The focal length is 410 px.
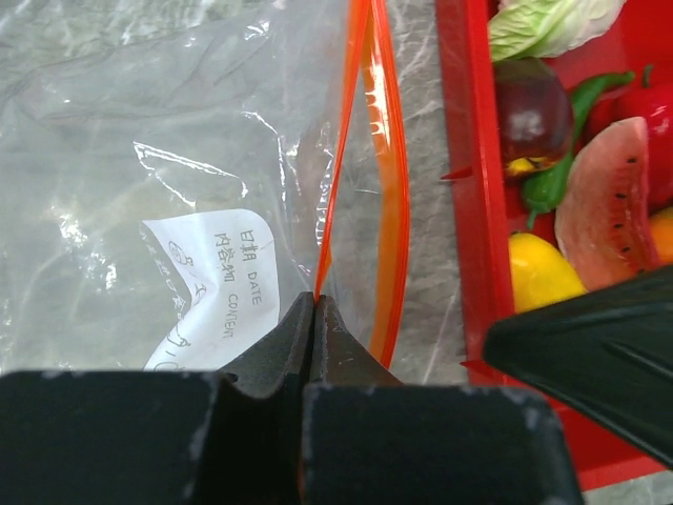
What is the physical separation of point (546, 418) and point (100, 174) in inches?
12.15

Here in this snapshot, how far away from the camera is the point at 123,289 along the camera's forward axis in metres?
0.279

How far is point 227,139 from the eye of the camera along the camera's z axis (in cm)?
29.4

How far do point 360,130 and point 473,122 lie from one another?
9.1cm

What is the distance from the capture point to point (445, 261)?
0.329 m

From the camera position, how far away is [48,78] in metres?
0.270

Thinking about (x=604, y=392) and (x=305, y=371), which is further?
(x=604, y=392)

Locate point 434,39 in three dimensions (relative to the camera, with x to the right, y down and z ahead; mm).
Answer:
(80, -174, 329)

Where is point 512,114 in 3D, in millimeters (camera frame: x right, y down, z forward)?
(116, -92, 267)

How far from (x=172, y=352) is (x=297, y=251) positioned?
0.111 m

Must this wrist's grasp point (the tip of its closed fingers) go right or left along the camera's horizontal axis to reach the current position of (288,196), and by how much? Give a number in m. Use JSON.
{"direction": "left", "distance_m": 0.028}

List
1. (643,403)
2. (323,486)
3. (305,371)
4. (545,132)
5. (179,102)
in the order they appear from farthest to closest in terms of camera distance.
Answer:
(179,102)
(545,132)
(643,403)
(305,371)
(323,486)

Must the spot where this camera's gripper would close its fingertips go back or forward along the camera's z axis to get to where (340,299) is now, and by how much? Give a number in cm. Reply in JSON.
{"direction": "forward", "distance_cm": 16.2}

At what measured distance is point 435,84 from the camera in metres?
0.329

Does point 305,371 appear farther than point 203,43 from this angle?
No

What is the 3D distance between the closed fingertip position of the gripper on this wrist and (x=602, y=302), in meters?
0.090

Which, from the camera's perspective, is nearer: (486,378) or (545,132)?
(545,132)

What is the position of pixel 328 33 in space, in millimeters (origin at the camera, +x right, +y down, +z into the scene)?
(-5, -169, 311)

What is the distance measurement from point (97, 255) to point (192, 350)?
91 millimetres

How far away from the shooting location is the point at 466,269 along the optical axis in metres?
0.314

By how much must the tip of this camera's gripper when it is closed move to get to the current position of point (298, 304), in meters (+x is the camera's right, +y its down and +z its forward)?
(-0.006, -0.002, -0.017)

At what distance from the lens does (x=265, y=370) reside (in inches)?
3.17

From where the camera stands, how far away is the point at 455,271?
0.331 meters

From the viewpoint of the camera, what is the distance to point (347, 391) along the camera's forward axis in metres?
0.033

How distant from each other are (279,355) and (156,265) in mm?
224

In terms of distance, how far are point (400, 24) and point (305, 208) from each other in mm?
166

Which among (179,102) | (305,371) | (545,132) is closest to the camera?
(305,371)
